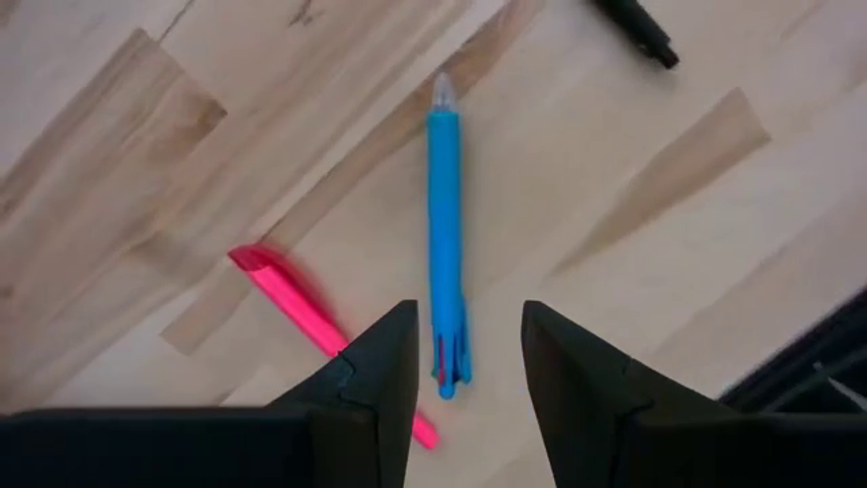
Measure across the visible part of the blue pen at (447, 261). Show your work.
Real size ≈ 14.7 cm
Edges: (439, 73), (453, 396)
Size in the image = √((453 − 439)² + (396 − 73)²) = 323 px
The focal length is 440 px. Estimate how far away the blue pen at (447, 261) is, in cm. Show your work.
Depth = focal length × real size ÷ size in the image = 440 × 14.7 ÷ 323 = 20.0 cm
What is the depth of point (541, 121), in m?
0.19
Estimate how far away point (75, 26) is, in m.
0.16
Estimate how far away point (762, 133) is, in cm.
20.2
